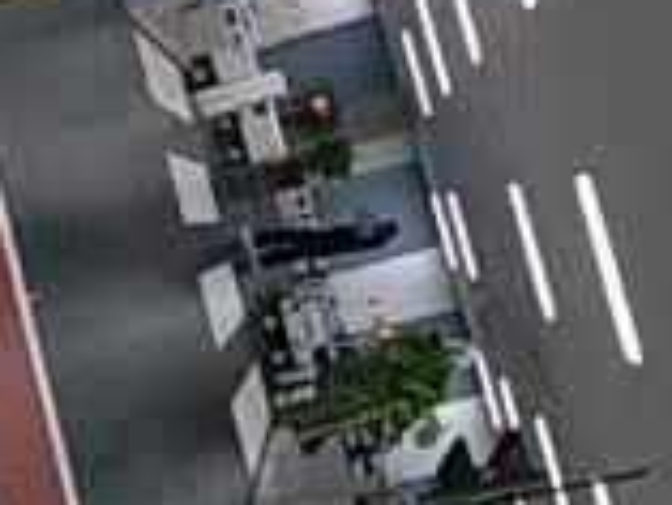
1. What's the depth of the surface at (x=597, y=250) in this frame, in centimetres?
661.9 cm
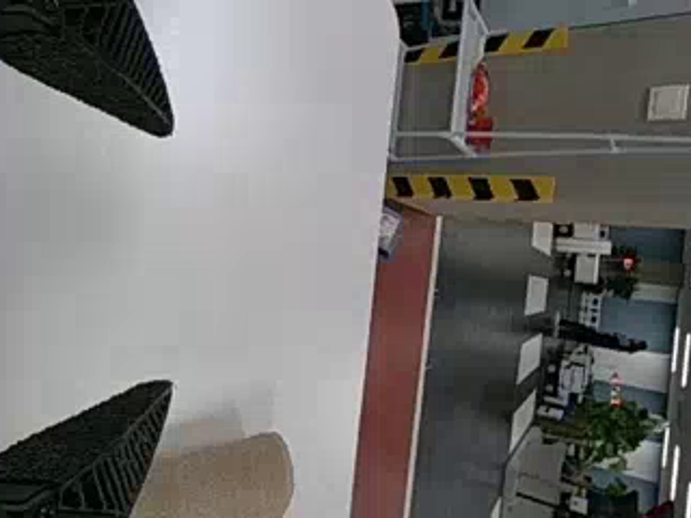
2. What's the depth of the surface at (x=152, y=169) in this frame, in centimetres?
29.3 cm
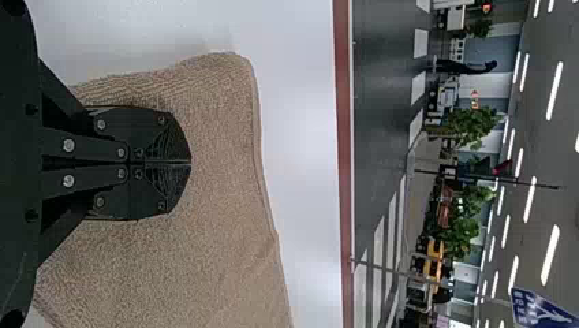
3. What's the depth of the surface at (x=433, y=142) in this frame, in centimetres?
864.5 cm
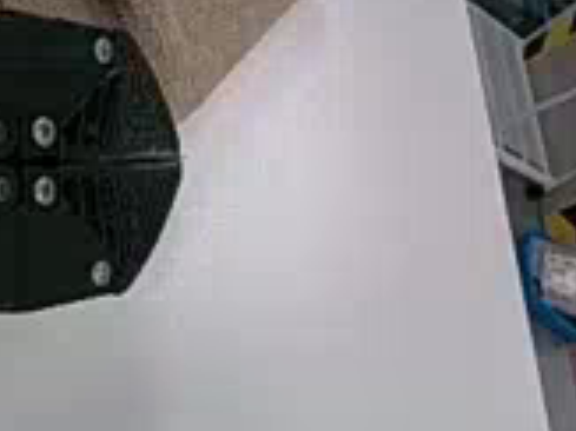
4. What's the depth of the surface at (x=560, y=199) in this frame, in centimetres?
214.5 cm
